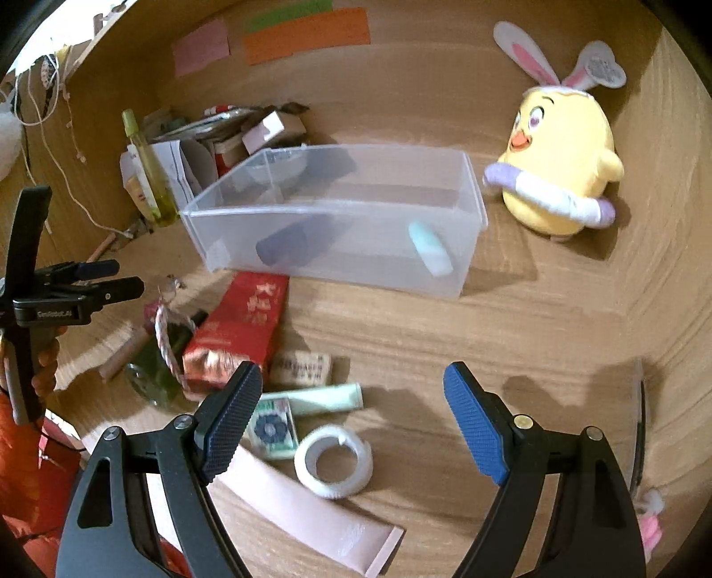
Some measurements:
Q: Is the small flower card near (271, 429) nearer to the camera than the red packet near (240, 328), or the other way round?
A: the small flower card
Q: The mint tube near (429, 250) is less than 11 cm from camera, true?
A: no
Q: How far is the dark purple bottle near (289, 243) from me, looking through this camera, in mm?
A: around 215 mm
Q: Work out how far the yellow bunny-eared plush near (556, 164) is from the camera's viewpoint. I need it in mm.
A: around 178 mm
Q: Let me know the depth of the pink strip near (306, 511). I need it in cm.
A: around 10.8 cm
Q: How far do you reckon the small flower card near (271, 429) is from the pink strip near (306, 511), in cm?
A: around 5.0 cm
